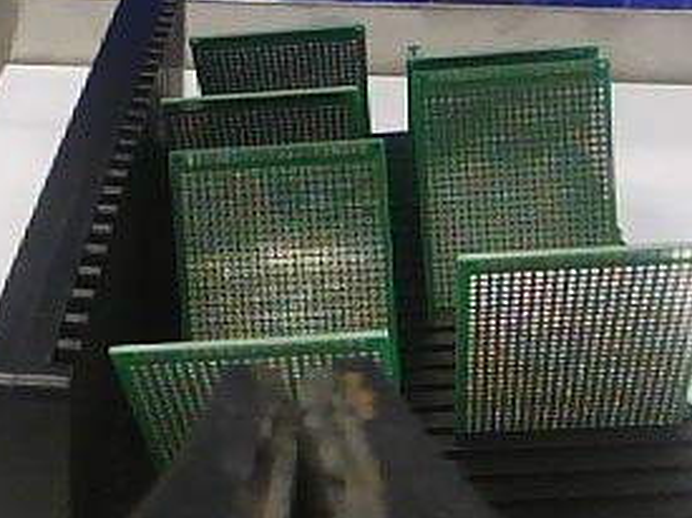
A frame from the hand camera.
Operator: How far is it from the rack near x=3, y=484 over to the spot at pixel x=262, y=106? Round it.
Robot: Roughly 15 cm
Operator: Check whether the distance from the camera to the rack near x=3, y=484 exceeds 10 cm.
Robot: Yep
Operator: Compute the depth of the spot at pixel x=366, y=473 in camera coordinates. Round it.
Robot: Roughly 10 cm
Operator: How far away does the spot at pixel x=471, y=471 sit from the point where this was shot? Round it.
Robot: Roughly 33 cm
